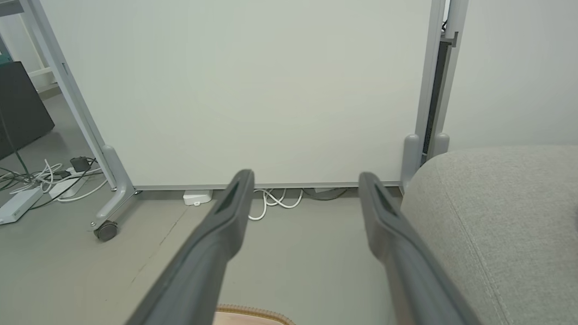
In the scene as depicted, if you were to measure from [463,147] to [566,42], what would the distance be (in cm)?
33.3

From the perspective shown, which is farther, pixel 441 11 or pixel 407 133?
pixel 407 133

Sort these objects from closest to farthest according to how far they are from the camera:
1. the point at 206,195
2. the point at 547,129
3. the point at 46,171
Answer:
1. the point at 547,129
2. the point at 206,195
3. the point at 46,171

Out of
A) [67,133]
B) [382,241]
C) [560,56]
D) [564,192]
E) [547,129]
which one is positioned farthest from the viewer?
[67,133]

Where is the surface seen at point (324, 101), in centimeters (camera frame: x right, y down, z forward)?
(9.6, -16.6, 71.8)

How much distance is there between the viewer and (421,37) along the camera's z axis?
0.601 metres

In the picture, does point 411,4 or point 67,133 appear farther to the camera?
point 67,133

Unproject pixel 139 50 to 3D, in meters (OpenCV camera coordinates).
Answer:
(-0.394, -0.296, 0.718)

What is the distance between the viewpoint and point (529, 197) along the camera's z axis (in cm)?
30.0

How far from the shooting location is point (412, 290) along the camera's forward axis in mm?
60

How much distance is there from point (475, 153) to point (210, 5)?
653 mm

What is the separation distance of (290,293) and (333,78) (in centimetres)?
54.8

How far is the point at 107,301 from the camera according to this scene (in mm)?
675

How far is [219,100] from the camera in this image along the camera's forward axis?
76.3cm

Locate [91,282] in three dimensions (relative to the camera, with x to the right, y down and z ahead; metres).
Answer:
(-0.535, 0.326, 0.731)

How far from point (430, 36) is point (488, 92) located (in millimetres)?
219

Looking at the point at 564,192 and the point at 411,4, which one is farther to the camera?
the point at 411,4

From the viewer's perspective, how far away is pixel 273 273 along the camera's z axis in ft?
2.255

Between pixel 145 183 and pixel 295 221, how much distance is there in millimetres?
556

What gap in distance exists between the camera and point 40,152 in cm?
156.7

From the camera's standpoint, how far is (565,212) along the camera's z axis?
26.8 cm

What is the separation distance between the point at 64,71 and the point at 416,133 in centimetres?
102.4

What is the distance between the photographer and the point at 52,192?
114.4 cm
